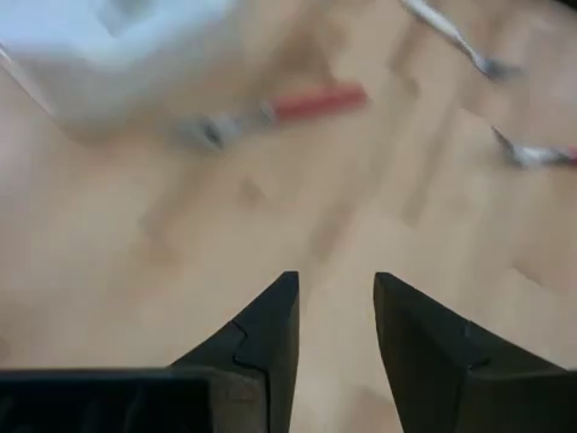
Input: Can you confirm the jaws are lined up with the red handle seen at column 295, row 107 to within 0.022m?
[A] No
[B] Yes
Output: [A] No
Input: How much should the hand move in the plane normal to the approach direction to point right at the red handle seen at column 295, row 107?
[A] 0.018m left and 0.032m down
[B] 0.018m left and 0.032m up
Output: [B] 0.018m left and 0.032m up
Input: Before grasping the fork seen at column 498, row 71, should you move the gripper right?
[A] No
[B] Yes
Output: [B] Yes
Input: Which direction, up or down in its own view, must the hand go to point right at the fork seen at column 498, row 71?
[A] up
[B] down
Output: [A] up
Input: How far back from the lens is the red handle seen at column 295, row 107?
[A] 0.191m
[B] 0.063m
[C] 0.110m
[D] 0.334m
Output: [D] 0.334m
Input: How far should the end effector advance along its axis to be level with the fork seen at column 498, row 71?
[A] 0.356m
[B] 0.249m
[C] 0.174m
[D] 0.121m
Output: [A] 0.356m
